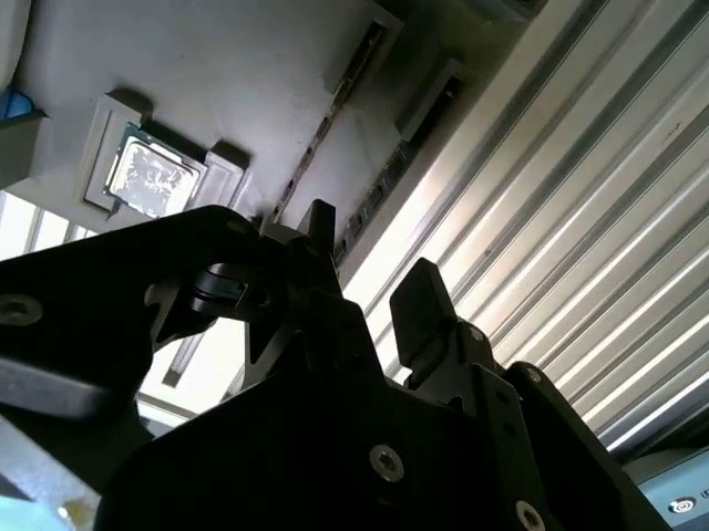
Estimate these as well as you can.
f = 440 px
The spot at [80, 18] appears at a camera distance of 17 centimeters.
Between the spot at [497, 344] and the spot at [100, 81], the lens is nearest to the spot at [100, 81].
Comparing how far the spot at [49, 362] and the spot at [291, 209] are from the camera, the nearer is the spot at [49, 362].
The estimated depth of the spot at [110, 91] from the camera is 19 centimeters.
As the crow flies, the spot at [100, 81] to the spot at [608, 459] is 22 centimeters.
